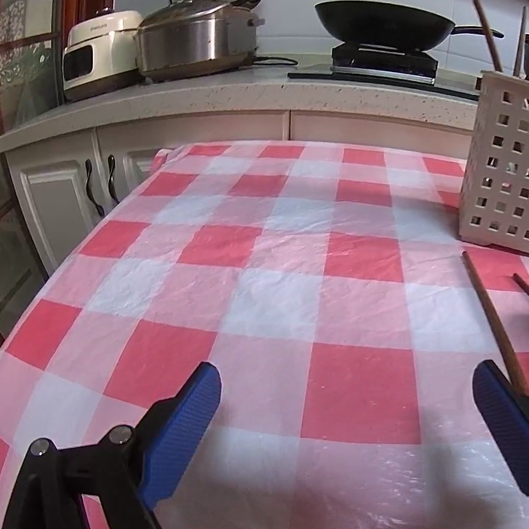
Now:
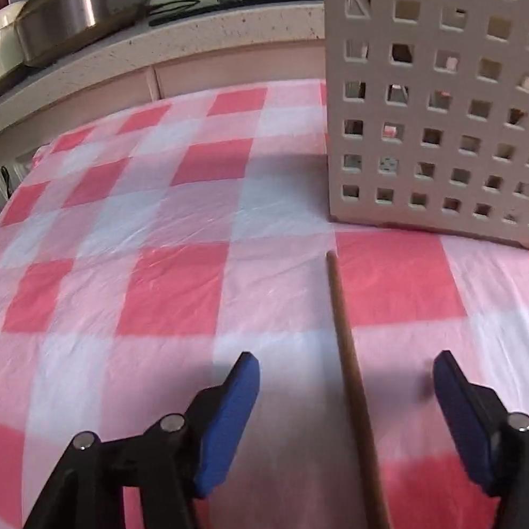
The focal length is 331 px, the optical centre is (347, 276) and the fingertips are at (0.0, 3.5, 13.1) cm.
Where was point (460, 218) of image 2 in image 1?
out of view
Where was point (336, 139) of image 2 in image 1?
[476, 187]
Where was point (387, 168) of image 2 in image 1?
[499, 208]
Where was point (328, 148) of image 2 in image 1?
[468, 193]
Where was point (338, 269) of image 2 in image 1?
[471, 261]
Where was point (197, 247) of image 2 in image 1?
[375, 238]
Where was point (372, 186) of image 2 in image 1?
[488, 219]
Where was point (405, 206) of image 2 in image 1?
[504, 233]
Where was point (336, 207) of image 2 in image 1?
[464, 229]
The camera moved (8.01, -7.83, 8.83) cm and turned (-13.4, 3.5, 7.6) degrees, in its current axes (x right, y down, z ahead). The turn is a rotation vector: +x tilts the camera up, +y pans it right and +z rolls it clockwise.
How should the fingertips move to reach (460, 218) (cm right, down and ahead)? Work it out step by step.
In image 1: out of view, so can't triangulate
Depth by eye ≈ 16.3 cm
Right of the camera ≈ 5.9 cm
Down from the camera ≈ -3.0 cm
From the fingertips = (right, down, depth) - fingertips = (5.9, -3.0, 16.3) - (0.0, 3.5, 13.1) = (5.9, -6.5, 3.2) cm
Is that point where the fingertips would close? no
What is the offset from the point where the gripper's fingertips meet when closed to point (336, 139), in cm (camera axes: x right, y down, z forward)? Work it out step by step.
In image 1: (476, 187)
Lens distortion: too large to triangulate
Depth by eye ≈ 13.7 cm
Right of the camera ≈ -0.5 cm
Down from the camera ≈ -6.1 cm
From the fingertips = (right, down, depth) - fingertips = (-0.5, -6.1, 13.7) - (0.0, 3.5, 13.1) = (-0.5, -9.6, 0.6) cm
Is that point where the fingertips would close? no
